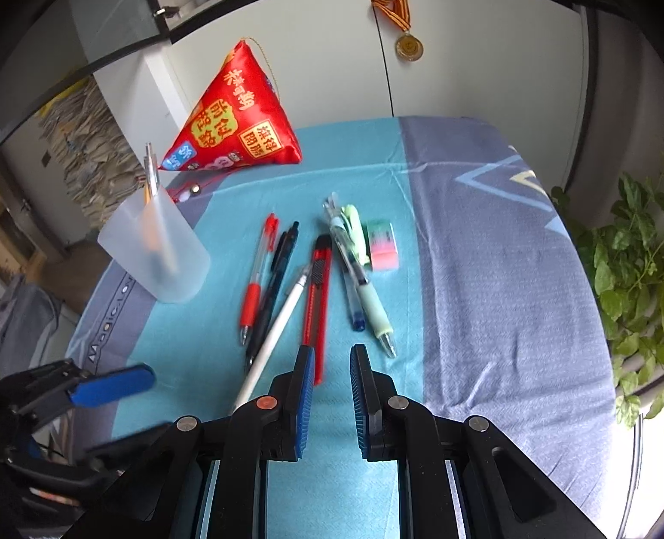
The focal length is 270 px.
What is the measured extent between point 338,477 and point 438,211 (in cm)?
21.5

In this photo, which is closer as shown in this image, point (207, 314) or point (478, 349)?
point (478, 349)

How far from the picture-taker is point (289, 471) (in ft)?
0.382

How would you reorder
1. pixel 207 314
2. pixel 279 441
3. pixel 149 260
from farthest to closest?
pixel 207 314, pixel 149 260, pixel 279 441

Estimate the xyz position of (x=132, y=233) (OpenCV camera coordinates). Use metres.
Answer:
(-0.147, -0.029, 0.154)

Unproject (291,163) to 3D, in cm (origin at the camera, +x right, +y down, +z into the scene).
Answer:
(-5.3, -14.0, 32.7)

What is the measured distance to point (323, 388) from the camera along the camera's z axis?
0.478 feet

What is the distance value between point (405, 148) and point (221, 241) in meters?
0.242

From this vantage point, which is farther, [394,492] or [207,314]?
[207,314]

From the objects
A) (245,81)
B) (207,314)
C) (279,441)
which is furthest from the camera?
(245,81)

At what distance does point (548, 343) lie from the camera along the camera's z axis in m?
0.125

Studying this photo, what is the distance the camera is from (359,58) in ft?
1.457

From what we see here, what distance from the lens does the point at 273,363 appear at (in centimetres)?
16.4

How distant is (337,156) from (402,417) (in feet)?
1.010

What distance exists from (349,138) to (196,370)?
13.45 inches

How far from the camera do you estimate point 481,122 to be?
0.326m

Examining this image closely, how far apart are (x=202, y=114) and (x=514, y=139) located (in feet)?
2.249

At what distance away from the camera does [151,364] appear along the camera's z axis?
0.181 metres

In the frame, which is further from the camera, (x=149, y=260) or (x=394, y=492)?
(x=149, y=260)

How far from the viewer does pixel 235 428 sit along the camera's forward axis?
0.062 meters

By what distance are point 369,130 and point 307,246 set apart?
23.7 centimetres

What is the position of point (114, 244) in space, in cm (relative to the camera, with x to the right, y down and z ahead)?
(-16.8, -2.2, 15.4)

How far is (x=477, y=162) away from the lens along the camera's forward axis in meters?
0.251
